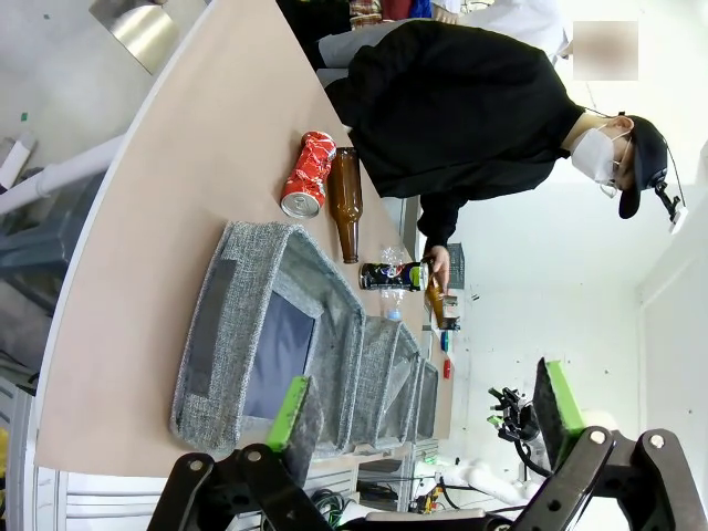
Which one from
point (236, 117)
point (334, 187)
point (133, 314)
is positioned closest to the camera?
point (133, 314)

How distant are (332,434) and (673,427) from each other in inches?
125.12

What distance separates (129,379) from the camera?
28.6 cm

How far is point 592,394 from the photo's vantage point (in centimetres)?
312.2

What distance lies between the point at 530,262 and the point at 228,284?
367.1 centimetres

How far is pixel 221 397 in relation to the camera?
0.316m

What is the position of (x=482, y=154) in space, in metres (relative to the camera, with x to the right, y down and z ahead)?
(0.292, -0.266, 0.853)

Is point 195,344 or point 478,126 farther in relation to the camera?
point 478,126

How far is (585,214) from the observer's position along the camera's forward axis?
9.344ft

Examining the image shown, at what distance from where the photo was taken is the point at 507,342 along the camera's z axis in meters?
3.685

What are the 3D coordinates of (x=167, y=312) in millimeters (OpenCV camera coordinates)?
(-168, 37, 332)

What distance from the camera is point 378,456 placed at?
91.7 cm

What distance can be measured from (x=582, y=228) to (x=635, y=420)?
183.5cm

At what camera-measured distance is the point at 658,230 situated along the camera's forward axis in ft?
8.745

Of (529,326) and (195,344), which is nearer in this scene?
(195,344)

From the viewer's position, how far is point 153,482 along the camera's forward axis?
0.441 meters

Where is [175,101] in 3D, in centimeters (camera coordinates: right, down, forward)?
(-17.0, -16.2, 33.1)

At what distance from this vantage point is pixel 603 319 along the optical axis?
333.2cm

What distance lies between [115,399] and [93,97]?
101.1 cm

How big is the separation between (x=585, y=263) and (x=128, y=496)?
383.8cm

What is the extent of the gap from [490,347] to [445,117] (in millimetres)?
3327

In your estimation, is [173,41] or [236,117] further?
[173,41]

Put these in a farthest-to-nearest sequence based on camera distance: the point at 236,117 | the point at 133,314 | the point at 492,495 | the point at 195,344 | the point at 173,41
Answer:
the point at 492,495, the point at 173,41, the point at 236,117, the point at 195,344, the point at 133,314
